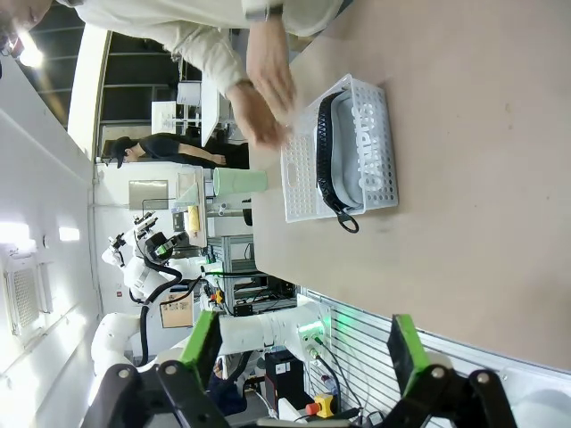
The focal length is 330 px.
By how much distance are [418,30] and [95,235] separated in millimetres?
4702

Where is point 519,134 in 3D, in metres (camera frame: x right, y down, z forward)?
(0.239, -0.090, 0.255)

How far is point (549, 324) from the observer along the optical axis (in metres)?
0.234

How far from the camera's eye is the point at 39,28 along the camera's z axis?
3116mm

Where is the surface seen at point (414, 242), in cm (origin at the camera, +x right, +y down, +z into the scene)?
(19.1, 2.6, 43.8)

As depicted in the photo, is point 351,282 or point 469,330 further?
point 351,282

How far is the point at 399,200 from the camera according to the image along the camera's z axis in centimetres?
46.2

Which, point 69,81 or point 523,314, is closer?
point 523,314

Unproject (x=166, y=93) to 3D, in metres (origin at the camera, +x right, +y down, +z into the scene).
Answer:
(-1.564, -1.795, 4.035)

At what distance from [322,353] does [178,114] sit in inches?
121.84

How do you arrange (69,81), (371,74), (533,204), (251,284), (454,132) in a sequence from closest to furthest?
(533,204) < (454,132) < (371,74) < (251,284) < (69,81)

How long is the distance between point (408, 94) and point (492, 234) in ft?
0.738

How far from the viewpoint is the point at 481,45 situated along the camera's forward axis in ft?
0.891

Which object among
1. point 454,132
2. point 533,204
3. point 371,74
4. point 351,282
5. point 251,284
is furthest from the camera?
point 251,284

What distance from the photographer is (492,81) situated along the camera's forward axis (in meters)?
0.273

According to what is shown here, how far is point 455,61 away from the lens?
0.313 meters

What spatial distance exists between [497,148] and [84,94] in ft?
15.541

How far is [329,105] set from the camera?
0.447 metres

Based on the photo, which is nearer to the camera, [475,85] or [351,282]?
[475,85]

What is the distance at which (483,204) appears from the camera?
1.037 ft

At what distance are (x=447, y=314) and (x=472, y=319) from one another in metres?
0.045

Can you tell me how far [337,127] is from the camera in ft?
1.540

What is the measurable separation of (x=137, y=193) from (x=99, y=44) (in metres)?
2.241
